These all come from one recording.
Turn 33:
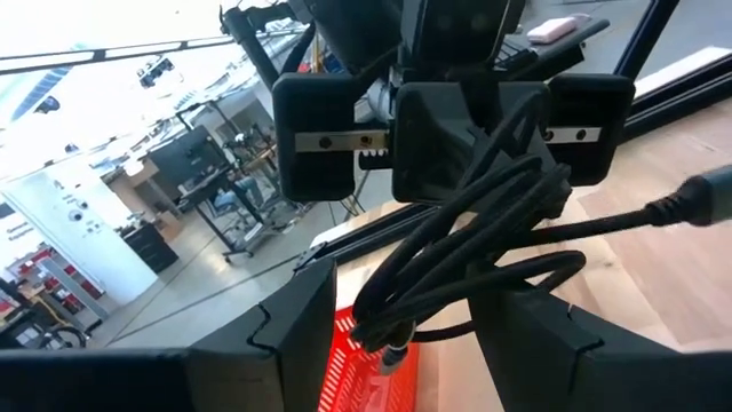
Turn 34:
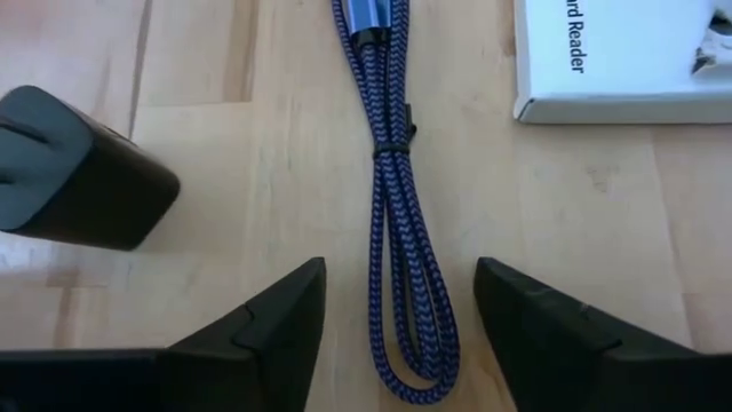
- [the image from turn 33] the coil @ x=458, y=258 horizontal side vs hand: Right.
